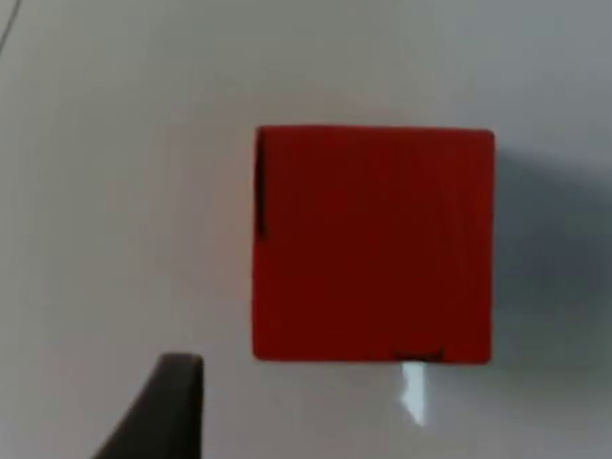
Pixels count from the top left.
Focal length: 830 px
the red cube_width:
48 millimetres
